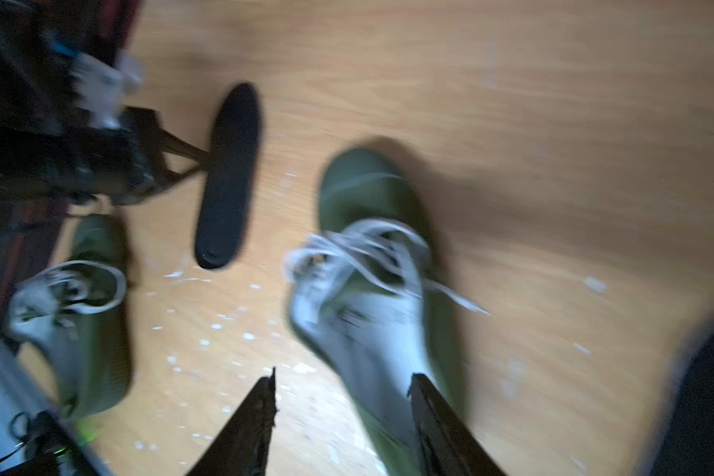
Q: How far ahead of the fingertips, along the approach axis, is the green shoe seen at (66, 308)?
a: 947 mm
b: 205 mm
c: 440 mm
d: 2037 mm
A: b
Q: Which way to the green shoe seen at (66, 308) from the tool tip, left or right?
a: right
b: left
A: b
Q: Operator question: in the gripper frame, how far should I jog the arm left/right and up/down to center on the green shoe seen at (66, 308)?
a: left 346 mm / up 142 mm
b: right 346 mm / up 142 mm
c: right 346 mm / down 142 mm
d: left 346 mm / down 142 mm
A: d
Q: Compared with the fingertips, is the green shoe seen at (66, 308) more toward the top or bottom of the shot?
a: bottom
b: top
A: b
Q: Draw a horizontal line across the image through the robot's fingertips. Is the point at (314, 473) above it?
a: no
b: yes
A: a
